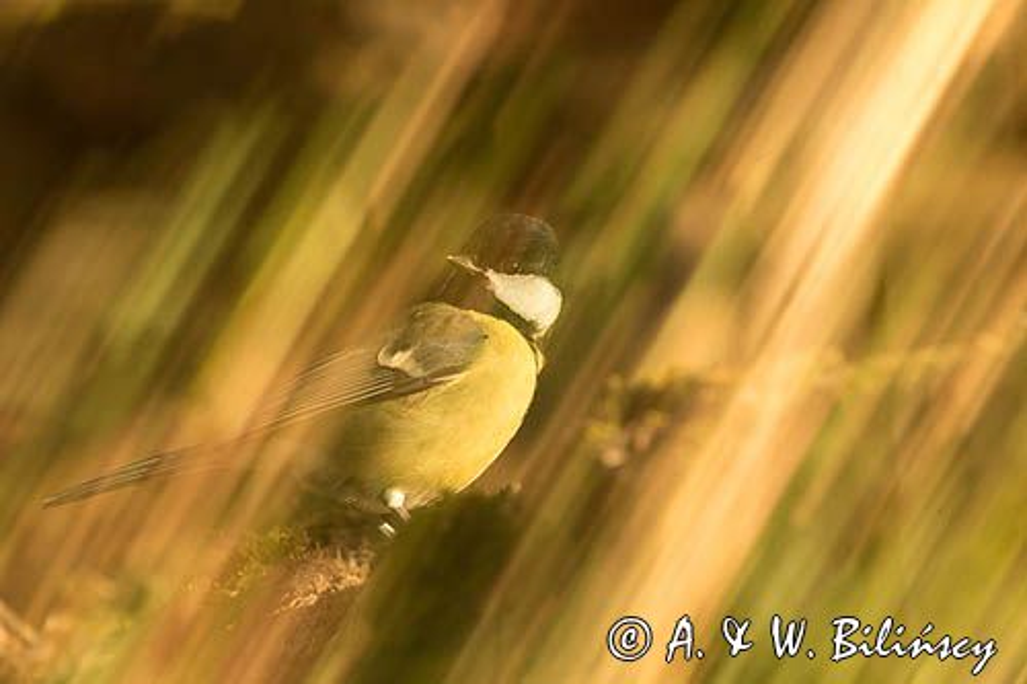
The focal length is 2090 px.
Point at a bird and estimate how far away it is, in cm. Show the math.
Location: (413, 387)
Edges: (48, 506), (561, 296)
Apparent span = sqrt((561 - 48)**2 + (506 - 296)**2) = 554 px
Physical span ~ 13.0 cm
Distance = focal length * physical span / apparent span = 2090 * 13.0 / 554 = 49.0 cm
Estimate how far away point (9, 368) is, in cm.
48.6
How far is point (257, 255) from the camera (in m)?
0.49
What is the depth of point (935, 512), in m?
0.50
